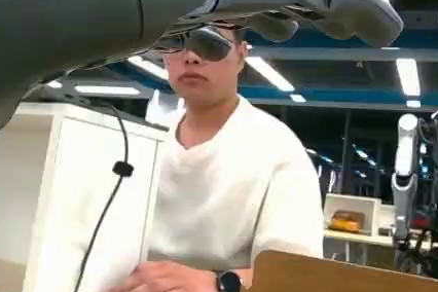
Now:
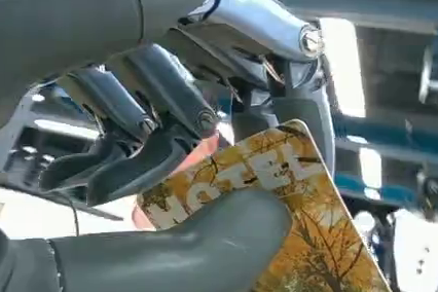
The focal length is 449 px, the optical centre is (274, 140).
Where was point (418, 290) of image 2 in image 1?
out of view
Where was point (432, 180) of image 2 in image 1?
out of view
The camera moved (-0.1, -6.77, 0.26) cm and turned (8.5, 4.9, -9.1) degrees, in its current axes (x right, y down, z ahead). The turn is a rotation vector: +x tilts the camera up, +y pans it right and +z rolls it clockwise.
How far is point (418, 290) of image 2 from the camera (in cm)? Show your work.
In image 1: out of view, so can't triangulate
Estimated depth ~ 179.0 cm
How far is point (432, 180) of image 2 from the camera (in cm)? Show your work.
In image 1: out of view, so can't triangulate
Estimated depth ~ 206.3 cm
